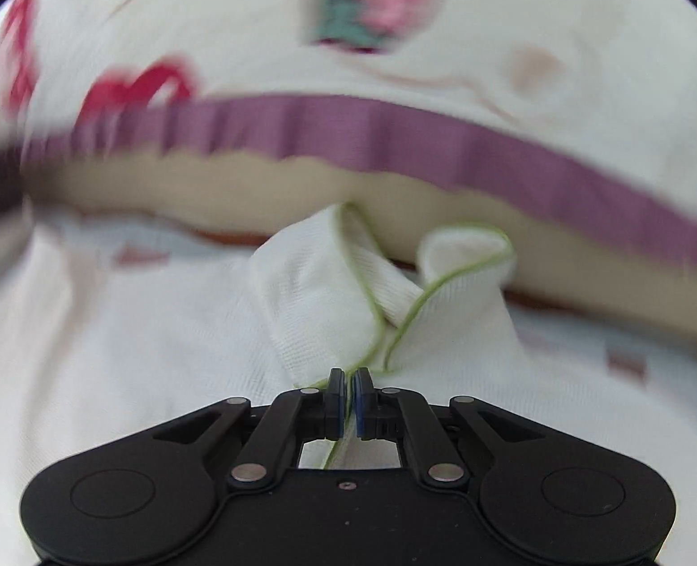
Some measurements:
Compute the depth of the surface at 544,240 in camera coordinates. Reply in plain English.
Looks like 213 mm.
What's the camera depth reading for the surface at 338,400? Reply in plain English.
98 mm or so.
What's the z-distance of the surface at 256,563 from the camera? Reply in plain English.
The surface at 256,563 sits about 34 mm away.
